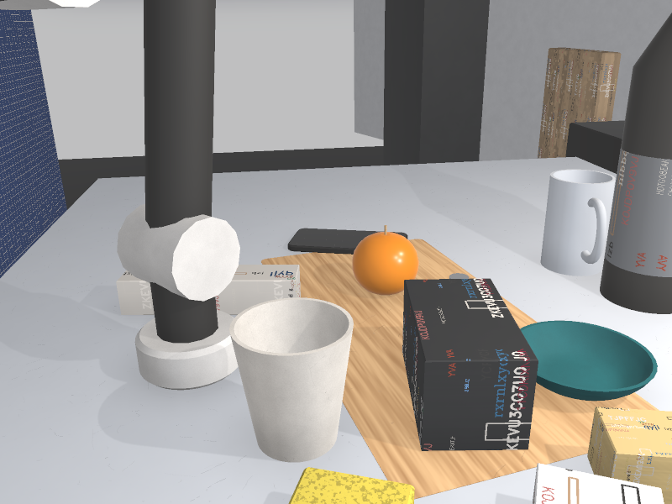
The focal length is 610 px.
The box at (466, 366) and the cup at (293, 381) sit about 0.11 m from each other.
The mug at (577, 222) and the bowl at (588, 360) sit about 0.21 m from each other.
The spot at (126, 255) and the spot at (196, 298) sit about 0.07 m from each other.
